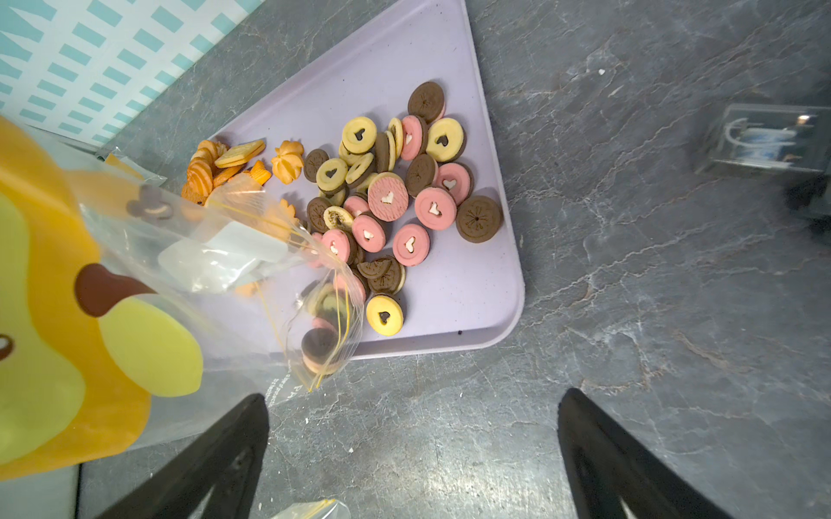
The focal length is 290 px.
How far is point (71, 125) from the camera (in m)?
0.610
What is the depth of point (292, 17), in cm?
34.6
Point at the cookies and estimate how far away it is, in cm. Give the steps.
Position in the image: (395, 197)
Edges: (368, 204), (406, 190)
Size in pixels = √((406 − 368)² + (204 − 190)²) = 40 px
Actual size ≈ 3.1 cm
Distance from the camera = focal length × actual size ÷ size in pixels = 290 × 3.1 ÷ 40 = 22.5 cm
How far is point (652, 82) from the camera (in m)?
0.170
